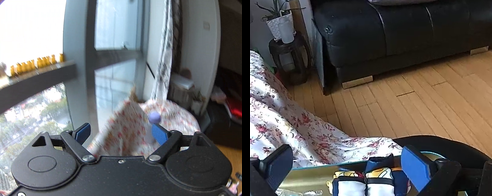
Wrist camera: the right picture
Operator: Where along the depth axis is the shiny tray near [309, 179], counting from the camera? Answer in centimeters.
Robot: 28.0
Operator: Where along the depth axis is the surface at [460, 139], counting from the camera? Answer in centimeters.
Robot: 80.9
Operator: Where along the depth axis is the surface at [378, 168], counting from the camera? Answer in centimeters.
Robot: 27.0
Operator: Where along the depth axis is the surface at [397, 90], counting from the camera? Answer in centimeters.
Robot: 106.6
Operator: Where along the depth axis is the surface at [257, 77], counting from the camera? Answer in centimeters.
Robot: 53.8
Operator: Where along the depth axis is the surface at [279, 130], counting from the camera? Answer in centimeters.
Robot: 40.8
